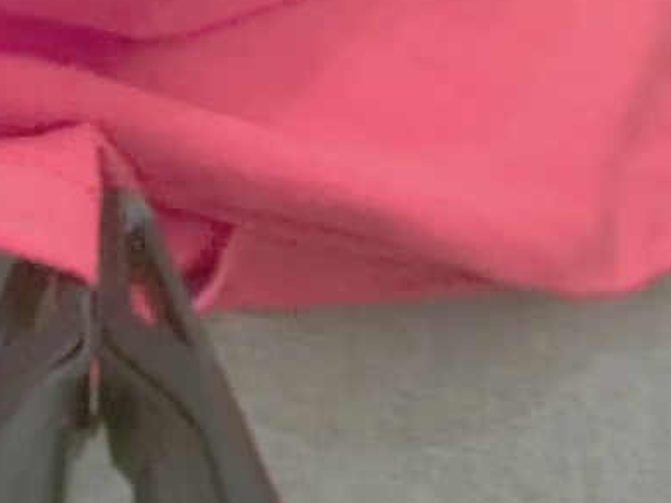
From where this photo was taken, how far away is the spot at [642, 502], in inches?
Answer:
8.8 inches
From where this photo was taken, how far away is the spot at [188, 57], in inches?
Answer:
5.3 inches
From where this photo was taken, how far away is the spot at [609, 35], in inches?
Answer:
7.8 inches
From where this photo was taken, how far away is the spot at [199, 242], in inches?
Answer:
5.0 inches
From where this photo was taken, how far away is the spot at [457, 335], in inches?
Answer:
7.4 inches
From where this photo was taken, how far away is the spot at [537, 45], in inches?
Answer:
7.3 inches
